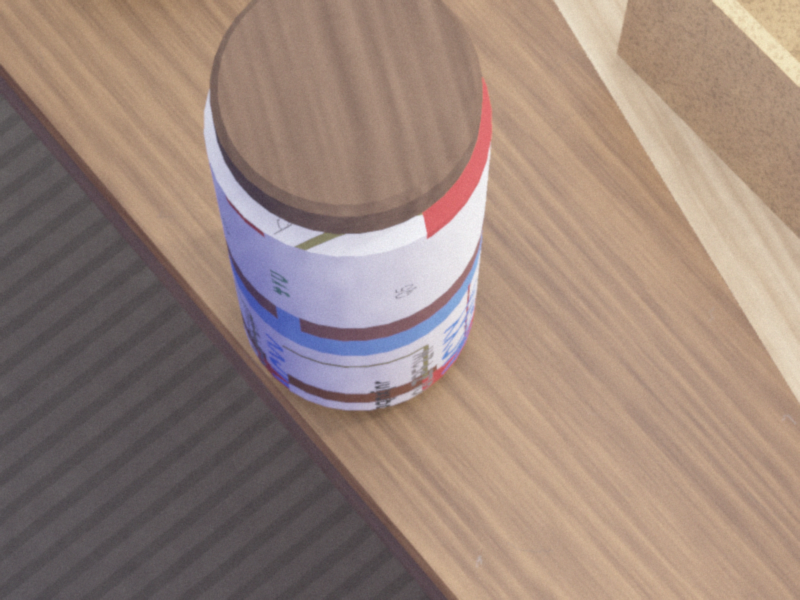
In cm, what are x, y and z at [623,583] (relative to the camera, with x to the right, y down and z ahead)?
(6.1, 7.7, 61.1)

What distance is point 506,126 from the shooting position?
2.149 feet

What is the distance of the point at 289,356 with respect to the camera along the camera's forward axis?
1.937 feet

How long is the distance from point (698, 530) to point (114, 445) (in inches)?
28.84

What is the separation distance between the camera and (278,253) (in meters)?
0.51

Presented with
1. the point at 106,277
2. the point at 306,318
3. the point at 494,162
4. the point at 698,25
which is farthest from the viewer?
the point at 106,277

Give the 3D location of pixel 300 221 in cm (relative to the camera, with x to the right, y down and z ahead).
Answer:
(-2.2, -1.7, 49.5)

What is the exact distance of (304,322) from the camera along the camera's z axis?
1.821 ft

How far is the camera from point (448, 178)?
49.3cm

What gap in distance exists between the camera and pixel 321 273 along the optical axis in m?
0.52

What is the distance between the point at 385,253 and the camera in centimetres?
50.5

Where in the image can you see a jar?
[351, 190]

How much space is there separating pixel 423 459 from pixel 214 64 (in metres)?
0.16

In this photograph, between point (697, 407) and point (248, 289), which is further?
point (697, 407)

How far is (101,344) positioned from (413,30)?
84.9cm

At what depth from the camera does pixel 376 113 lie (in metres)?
0.49

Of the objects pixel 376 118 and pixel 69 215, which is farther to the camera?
pixel 69 215

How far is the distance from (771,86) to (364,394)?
0.14 m
